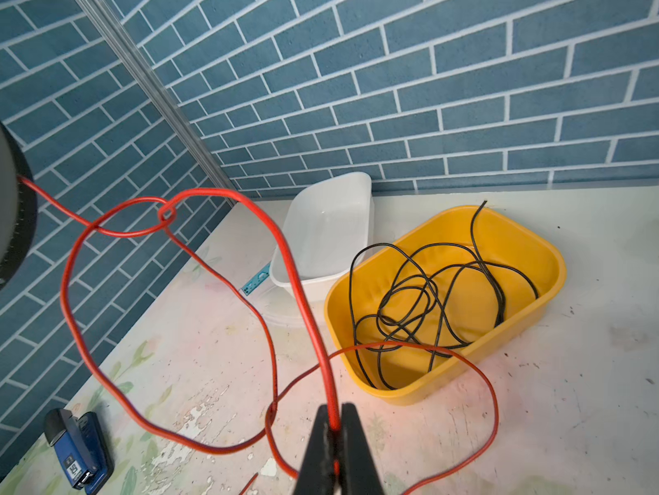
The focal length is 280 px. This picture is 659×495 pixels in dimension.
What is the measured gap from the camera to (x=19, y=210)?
0.208 m

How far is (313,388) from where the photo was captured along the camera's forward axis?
1.164ft

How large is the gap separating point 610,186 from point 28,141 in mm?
963

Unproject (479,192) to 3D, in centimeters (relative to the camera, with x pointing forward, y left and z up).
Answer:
(47.7, -25.7, 8.7)

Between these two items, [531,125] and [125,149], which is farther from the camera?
[125,149]

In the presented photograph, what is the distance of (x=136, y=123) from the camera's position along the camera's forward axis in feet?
2.197

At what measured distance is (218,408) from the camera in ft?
1.287

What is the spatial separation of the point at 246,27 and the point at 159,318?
554mm

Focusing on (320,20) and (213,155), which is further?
(213,155)

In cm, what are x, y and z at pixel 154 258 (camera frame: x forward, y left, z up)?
(70.9, 44.2, -2.8)

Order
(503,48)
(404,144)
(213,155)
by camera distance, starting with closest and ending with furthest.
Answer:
(503,48) → (404,144) → (213,155)

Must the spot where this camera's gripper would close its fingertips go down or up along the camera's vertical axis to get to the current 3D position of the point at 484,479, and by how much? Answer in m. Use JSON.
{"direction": "down", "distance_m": 0.137}

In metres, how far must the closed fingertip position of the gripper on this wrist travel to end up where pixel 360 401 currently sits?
0.258

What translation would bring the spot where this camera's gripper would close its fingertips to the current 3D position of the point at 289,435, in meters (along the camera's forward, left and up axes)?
(0.235, 0.049, -0.157)

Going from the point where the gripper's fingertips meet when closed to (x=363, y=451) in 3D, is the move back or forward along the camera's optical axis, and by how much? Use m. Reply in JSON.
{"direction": "back", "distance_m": 0.023}

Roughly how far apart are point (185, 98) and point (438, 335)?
733 millimetres

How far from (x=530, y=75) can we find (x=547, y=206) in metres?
0.165

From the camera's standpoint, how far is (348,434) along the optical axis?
0.075m

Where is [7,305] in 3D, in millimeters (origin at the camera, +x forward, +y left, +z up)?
(509, 582, -98)

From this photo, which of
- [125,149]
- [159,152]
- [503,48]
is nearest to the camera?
[503,48]

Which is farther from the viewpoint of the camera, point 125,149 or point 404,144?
point 125,149

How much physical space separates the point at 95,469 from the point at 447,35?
0.728 meters

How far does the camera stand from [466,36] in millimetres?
367

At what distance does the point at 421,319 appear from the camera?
33.6cm

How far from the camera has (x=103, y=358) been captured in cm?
62.8

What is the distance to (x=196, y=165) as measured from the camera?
790 millimetres

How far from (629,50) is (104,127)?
873 mm
